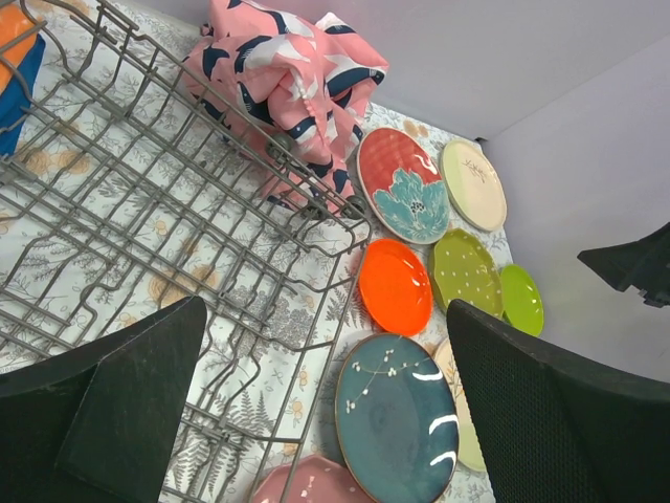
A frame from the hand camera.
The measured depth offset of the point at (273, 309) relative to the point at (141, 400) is thirty-nine centimetres.
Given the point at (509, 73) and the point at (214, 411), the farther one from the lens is the point at (509, 73).
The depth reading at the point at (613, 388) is seven centimetres.
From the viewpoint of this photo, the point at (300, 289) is fifty-three centimetres away.
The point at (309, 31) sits fifty-five centimetres from the camera.
